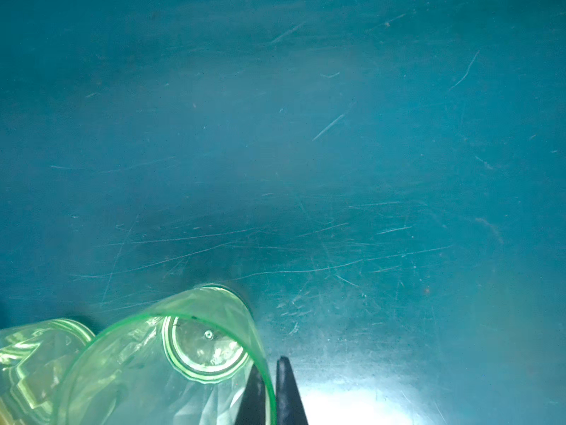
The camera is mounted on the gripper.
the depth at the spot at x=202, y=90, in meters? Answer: 0.163 meters
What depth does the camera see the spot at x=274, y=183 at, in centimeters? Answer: 15.9 centimeters
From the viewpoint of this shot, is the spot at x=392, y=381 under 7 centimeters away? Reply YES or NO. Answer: NO
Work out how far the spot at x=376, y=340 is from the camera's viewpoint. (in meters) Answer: 0.151 meters
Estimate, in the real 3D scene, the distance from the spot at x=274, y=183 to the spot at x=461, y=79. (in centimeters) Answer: 13.7 centimeters
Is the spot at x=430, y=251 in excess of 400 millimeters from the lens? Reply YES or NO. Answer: NO
